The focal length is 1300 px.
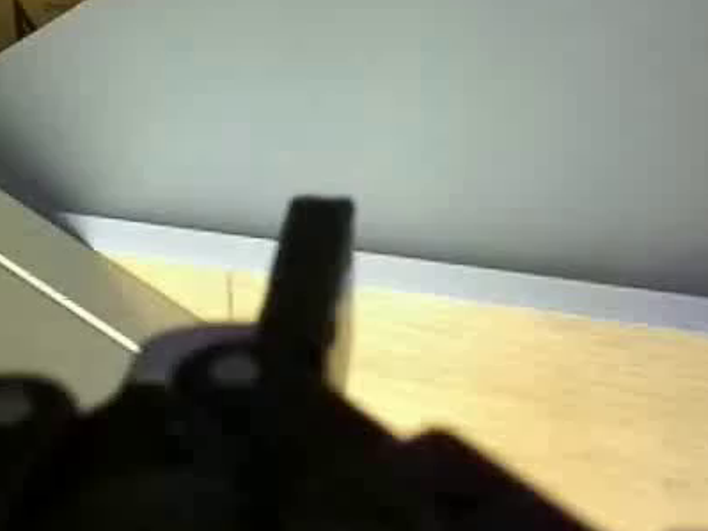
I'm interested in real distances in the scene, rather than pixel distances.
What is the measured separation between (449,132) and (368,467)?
0.59 meters

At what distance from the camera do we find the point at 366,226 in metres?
0.59

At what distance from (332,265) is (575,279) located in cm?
42.2

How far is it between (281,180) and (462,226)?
95 mm

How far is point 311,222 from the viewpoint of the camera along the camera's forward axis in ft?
0.49

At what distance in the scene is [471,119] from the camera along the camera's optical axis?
27.47 inches

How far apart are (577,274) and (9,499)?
1.537 ft

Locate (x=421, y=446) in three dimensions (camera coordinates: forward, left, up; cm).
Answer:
(9.9, -0.5, -1.3)

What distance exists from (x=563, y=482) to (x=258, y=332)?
0.43 meters

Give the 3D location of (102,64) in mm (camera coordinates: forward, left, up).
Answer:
(770, 148, 119)

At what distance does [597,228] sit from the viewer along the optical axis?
0.59 m

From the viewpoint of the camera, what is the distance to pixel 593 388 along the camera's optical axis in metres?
0.51

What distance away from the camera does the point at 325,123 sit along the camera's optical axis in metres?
0.69

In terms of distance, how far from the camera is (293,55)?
78.5cm

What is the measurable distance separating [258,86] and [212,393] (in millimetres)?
634

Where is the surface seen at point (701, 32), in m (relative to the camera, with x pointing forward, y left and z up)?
(0.821, -0.225, 0.150)

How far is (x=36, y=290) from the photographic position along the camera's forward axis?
20.16 inches

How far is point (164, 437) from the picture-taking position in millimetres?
116
